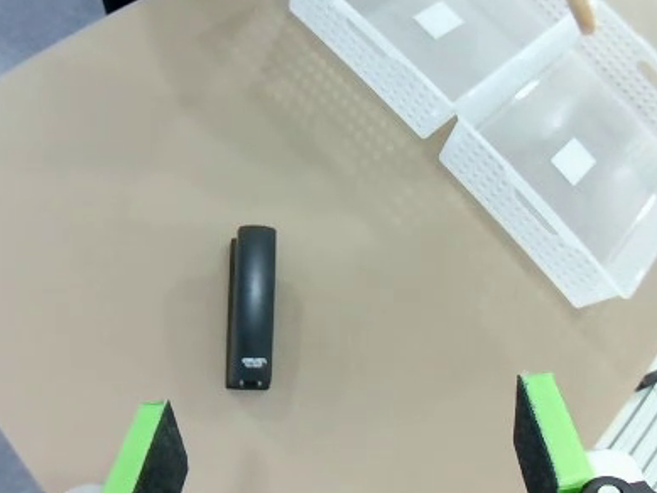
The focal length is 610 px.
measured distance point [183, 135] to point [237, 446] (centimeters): 26
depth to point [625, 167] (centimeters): 62
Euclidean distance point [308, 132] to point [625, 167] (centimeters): 36
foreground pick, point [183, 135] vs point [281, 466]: point [281, 466]
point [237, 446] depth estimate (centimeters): 43
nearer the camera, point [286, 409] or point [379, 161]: point [286, 409]
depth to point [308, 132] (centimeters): 54
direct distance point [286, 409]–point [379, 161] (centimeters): 23
